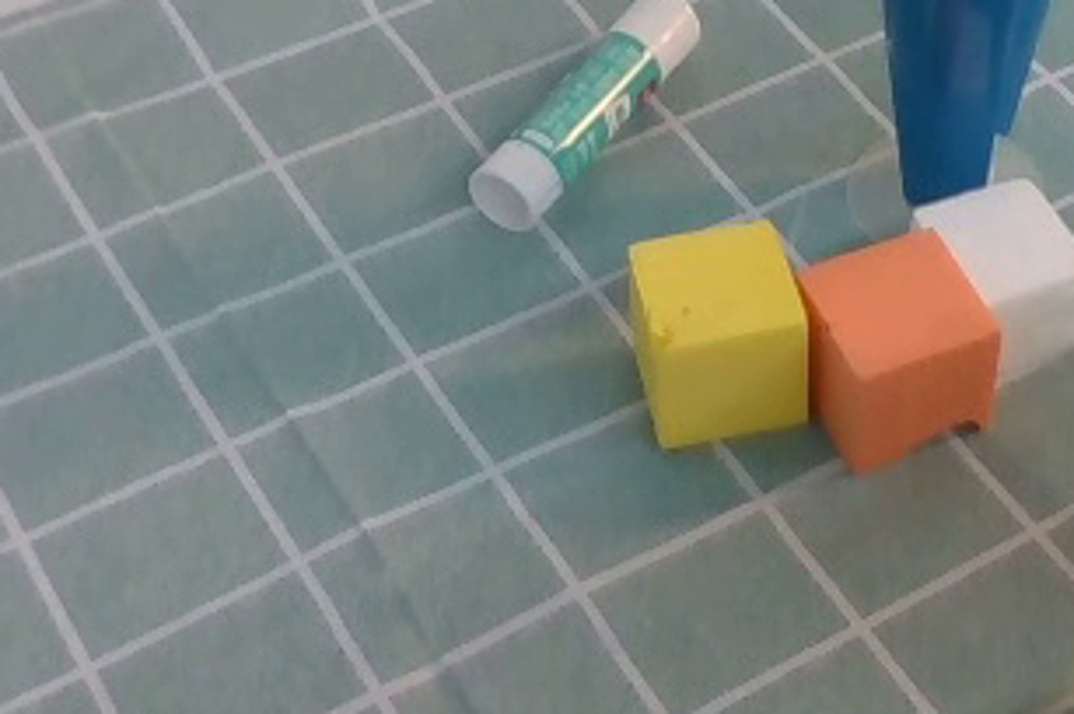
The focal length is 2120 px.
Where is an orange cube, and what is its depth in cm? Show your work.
Pixel: (904, 344)
Endpoints: (861, 250), (935, 436)
Size in pixels = √((935 - 861)² + (436 - 250)²) = 200 px
Physical size ≈ 4.6 cm
Distance = focal length × physical size / size in pixels = 2120 × 4.6 / 200 = 48.8 cm
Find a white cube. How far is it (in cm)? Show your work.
Pixel: (1030, 267)
Endpoints: (974, 192), (1062, 347)
Size in pixels = √((1062 - 974)² + (347 - 192)²) = 178 px
Physical size ≈ 4.3 cm
Distance = focal length × physical size / size in pixels = 2120 × 4.3 / 178 = 51.2 cm
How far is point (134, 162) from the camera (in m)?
0.545
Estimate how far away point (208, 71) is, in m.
0.569
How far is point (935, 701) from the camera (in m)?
0.448
